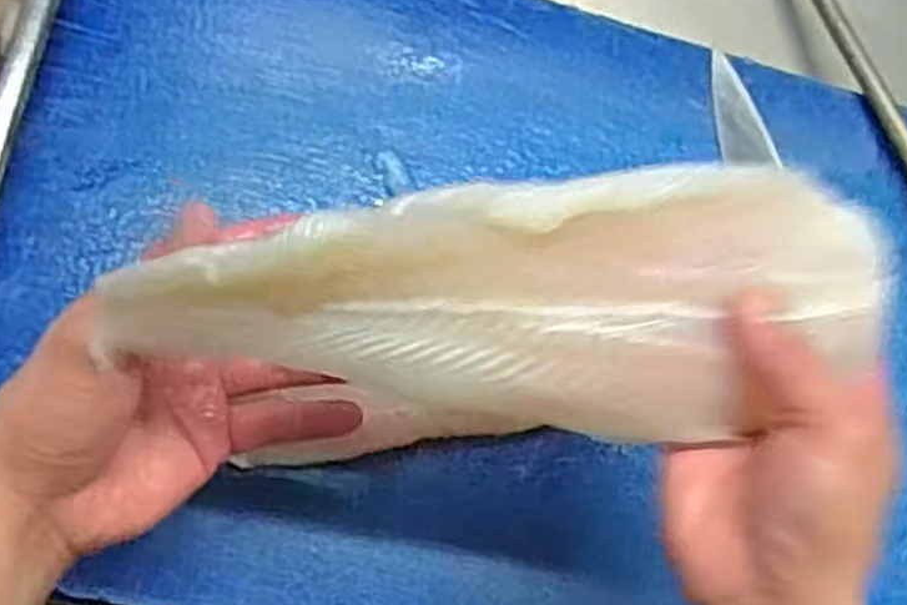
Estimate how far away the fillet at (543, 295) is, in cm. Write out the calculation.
Edge pixels: (96, 330), (891, 295)
Real span ~ 27.9 cm
Span in the image = sqrt((891 - 96)**2 + (330 - 295)**2) = 796 px
Focal length ~ 950 px
Depth = focal length * real span / span in the image = 950 * 27.9 / 796 = 33.3 cm
